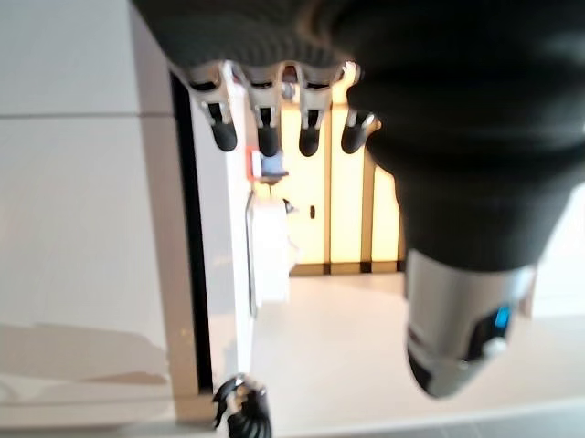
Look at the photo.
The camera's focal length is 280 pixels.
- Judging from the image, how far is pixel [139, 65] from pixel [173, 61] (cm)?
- 25.1cm
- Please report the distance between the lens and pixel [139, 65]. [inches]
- 10.9in
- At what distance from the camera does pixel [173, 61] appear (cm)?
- 8.6cm
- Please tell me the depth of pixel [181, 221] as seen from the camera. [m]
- 0.315m
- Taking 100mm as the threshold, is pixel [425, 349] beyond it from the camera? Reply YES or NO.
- NO
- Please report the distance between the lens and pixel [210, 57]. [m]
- 0.081m
